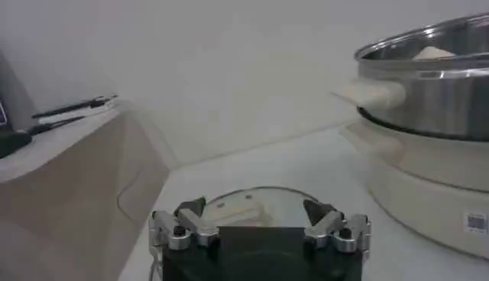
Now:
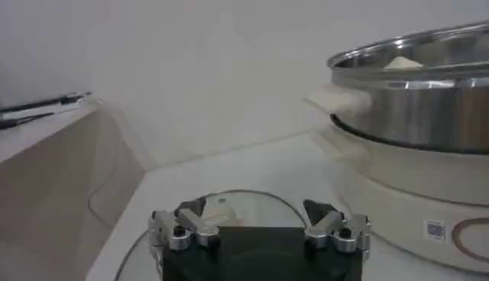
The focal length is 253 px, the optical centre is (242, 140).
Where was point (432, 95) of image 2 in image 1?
[470, 83]
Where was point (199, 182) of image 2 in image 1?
[224, 180]
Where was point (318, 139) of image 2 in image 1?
[346, 133]
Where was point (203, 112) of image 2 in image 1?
[225, 111]
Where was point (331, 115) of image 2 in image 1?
[359, 109]
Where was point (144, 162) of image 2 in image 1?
[168, 161]
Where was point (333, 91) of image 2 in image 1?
[362, 83]
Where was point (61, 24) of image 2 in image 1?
[89, 31]
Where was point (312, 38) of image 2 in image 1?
[332, 32]
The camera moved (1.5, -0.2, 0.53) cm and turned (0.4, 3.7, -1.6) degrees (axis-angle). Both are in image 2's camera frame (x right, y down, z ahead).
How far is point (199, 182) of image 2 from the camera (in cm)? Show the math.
In image 1: (224, 180)
Lens distortion: small
Without the rotation = (224, 180) rotated by (-0.4, -3.7, 1.6) degrees = (206, 181)
Shift in x = 206 - 199 = 7 px, too small to triangulate
Estimated depth ≈ 57.3 cm
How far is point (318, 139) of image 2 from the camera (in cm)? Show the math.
In image 1: (346, 133)
Lens distortion: small
Without the rotation = (346, 133) rotated by (-0.4, -3.7, 1.6) degrees = (327, 138)
Shift in x = 327 - 318 = 9 px, too small to triangulate
Estimated depth ≈ 34.2 cm
